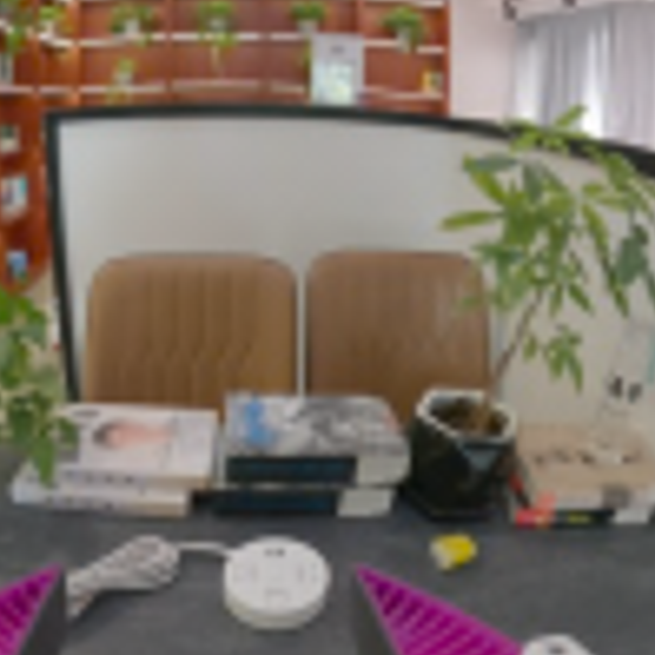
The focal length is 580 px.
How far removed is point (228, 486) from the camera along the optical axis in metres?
0.61

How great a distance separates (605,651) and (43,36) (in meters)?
4.61

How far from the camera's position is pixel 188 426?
2.313 feet

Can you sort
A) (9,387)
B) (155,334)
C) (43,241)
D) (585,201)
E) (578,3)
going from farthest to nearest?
(43,241), (578,3), (155,334), (585,201), (9,387)

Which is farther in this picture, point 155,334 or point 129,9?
point 129,9

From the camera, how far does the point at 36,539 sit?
54.2 cm

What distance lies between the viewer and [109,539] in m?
0.56

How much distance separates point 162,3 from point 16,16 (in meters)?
1.50

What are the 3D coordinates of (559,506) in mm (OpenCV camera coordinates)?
(286, 204, 629)

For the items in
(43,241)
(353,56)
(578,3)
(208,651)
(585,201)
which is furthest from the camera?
(43,241)

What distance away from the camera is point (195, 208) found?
1591 mm

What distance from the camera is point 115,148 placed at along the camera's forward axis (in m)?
1.50

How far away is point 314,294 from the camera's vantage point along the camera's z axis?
116.9 centimetres

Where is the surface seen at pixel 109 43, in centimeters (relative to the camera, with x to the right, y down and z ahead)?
(-173.2, -246.3, 425.6)

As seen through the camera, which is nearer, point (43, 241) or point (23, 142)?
point (23, 142)

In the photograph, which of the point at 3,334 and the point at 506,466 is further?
the point at 506,466

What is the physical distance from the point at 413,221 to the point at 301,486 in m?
1.19

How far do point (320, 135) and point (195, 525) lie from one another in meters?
1.22

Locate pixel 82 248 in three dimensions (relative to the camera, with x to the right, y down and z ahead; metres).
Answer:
(-0.714, -0.243, 1.594)

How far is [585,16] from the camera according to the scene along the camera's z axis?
3048 mm

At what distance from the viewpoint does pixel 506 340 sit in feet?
4.40

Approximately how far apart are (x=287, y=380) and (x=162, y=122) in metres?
0.85

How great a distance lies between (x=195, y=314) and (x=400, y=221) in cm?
79.0
